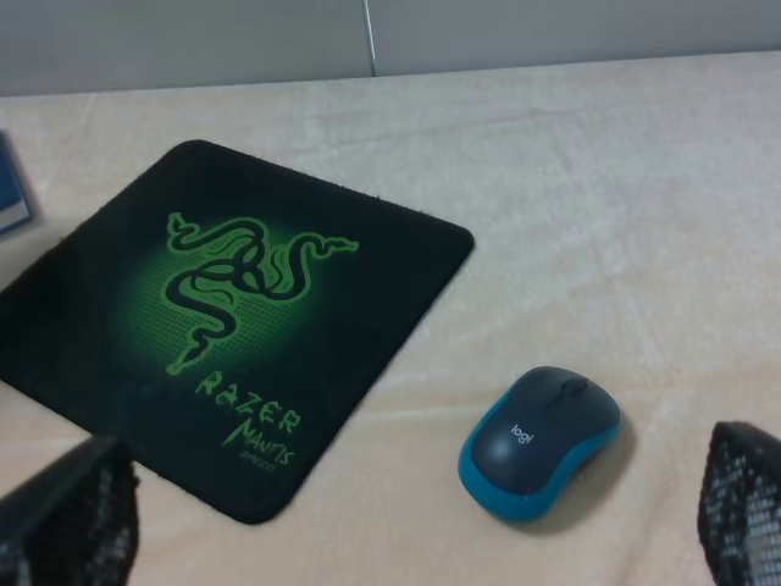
[INFO] range to the mouse from gripper tips: 26.9 centimetres
